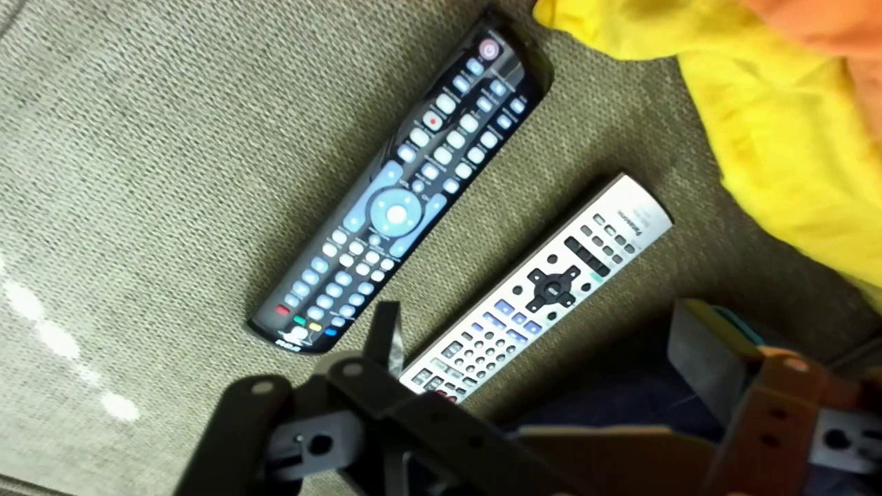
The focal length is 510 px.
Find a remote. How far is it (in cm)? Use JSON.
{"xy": [488, 88], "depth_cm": 22.7}
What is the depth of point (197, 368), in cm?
29.9
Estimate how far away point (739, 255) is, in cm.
34.3
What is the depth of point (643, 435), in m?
0.096
